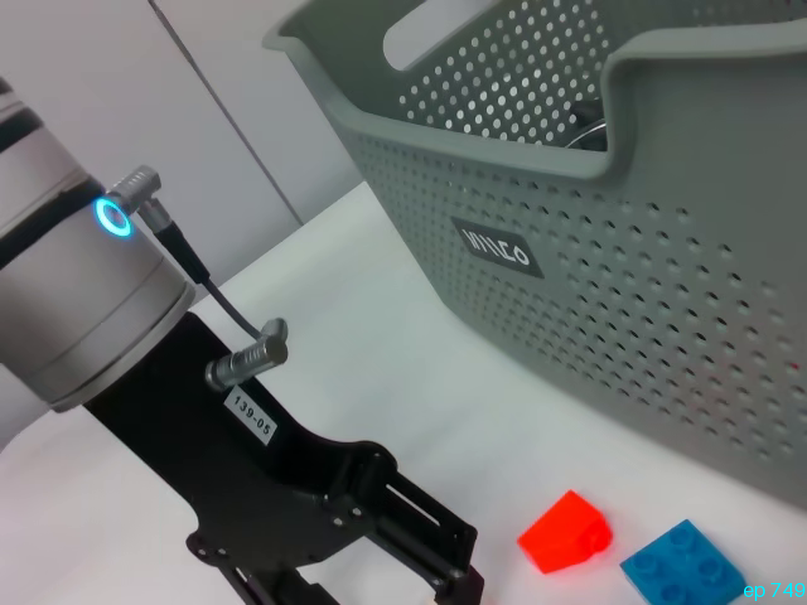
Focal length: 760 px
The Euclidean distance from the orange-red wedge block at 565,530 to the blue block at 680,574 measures 4.5cm.
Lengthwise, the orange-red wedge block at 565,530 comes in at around 3.3cm.
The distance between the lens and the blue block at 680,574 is 27.0cm.
